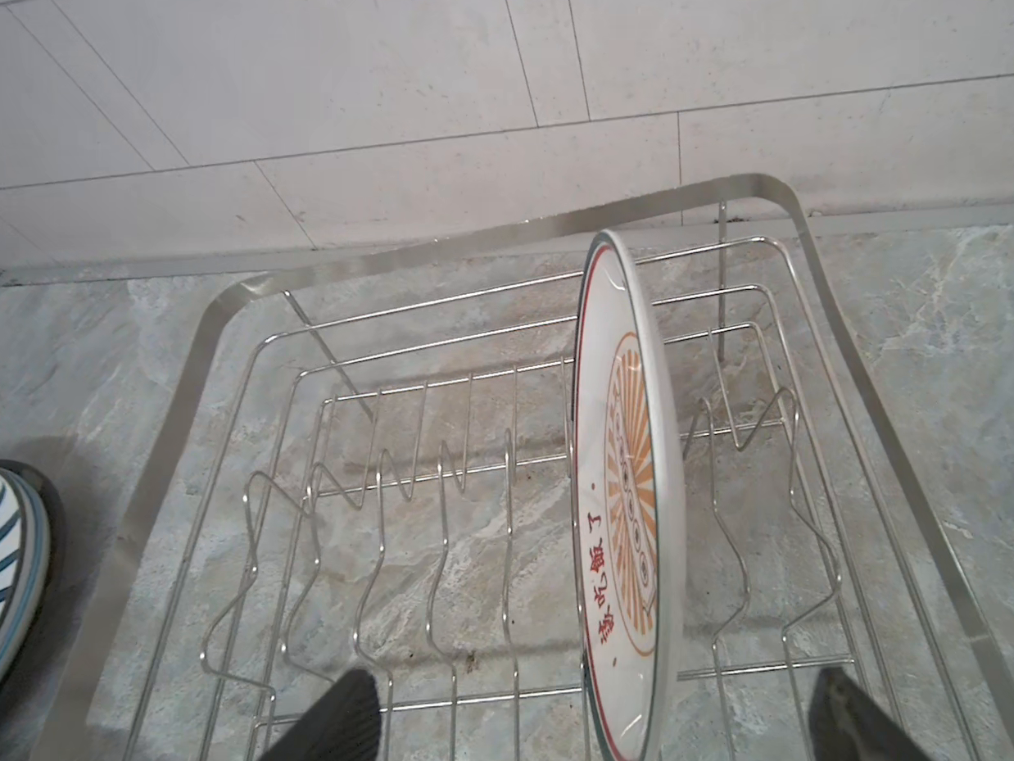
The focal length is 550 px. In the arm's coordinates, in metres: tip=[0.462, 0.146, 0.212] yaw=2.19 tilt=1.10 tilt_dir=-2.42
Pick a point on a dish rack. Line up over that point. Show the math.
Dish rack: pixel (376, 547)
Spot straight below the gripper: (632, 745)
Error right in the image ≈ -0.158 m
Error up in the image ≈ 0.105 m
Image right, in the arm's axes = (cos(yaw), sin(yaw)) = (cos(2.19), sin(2.19)) = (-0.580, 0.814)
Image up, in the arm's axes = (-sin(yaw), cos(yaw)) = (-0.814, -0.580)
Move = error right × image right + error up × image up = -0.158 × (-0.580, 0.814) + 0.105 × (-0.814, -0.580) = (0.006, -0.190) m
Target = tip + move = (0.462, 0.146) + (0.006, -0.190) = (0.468, -0.044) m
Distance to move = √(0.006² + (-0.190)²) = 0.190 m
Lined up before moving (within 0.02 m)? 0.190 ≥ 0.02, so no
